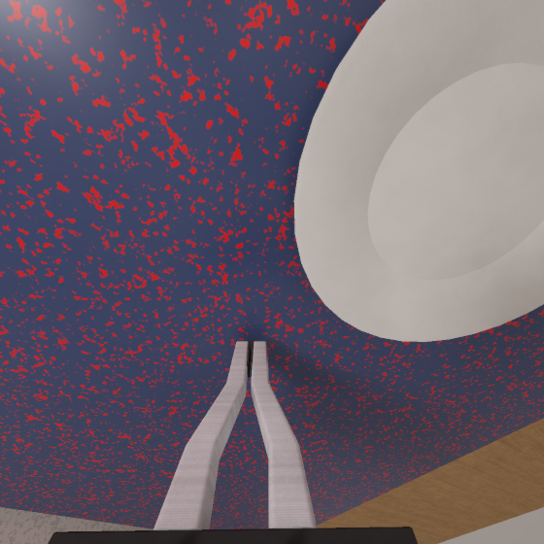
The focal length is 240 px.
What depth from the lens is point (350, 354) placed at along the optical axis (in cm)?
17.6

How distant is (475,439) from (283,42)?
36.9 centimetres

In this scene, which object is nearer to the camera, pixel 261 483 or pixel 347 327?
pixel 347 327

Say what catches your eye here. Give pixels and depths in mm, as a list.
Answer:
- plate [429, 172]: 111 mm

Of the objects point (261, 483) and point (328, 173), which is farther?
point (261, 483)

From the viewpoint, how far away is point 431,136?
10.4 centimetres

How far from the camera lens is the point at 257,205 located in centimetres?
11.8

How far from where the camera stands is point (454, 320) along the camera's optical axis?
0.146 meters

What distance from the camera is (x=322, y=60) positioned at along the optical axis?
0.092 m

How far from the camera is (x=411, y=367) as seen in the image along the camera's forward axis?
18.8cm

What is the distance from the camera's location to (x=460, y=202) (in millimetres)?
119

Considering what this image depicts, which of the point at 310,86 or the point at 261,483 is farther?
the point at 261,483

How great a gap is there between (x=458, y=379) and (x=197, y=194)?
0.783 feet

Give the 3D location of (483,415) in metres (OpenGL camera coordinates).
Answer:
(0.198, -0.135, -0.230)

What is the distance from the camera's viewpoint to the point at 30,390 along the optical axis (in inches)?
6.83

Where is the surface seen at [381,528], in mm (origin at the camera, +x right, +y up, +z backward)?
(36, -84, -80)

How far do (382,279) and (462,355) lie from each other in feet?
0.368

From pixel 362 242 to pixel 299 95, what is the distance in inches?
2.78
